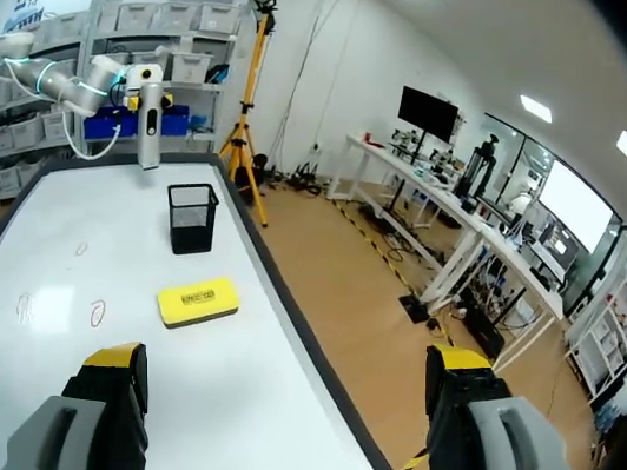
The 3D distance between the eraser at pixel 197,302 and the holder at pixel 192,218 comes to 13.6 cm.
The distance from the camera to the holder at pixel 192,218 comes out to 36.9 cm.
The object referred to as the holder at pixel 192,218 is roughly 11.9 cm long.
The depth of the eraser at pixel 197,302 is 30.4 cm.
